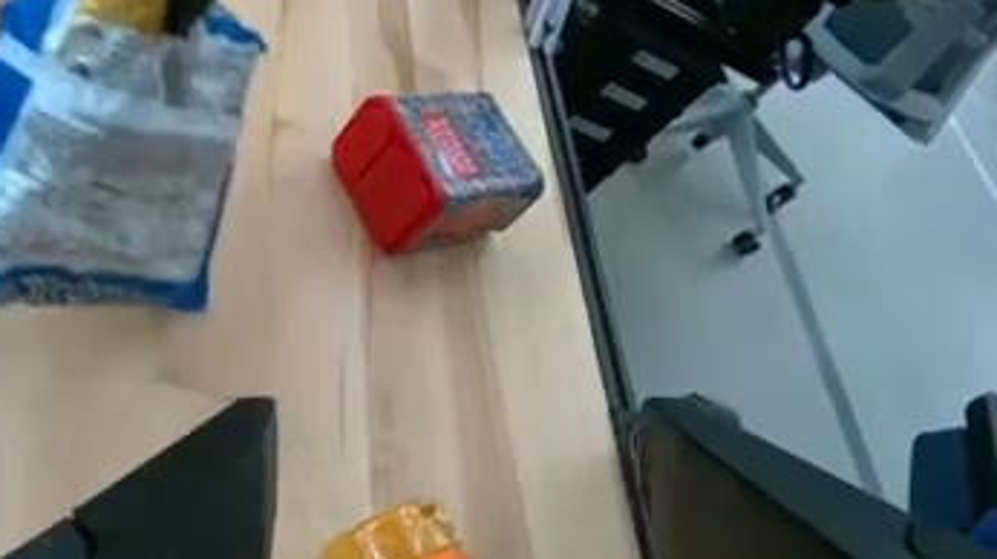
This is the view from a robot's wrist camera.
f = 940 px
Q: Which direction, left or right, do you sweep the blue packet @ column 76, row 185 to get it farther from the gripper, as the camera sees it?
A: Left.
Q: Were the photo reflected across its vertical midline, where would the blue packet @ column 76, row 185 end up, right or left?
A: Right.
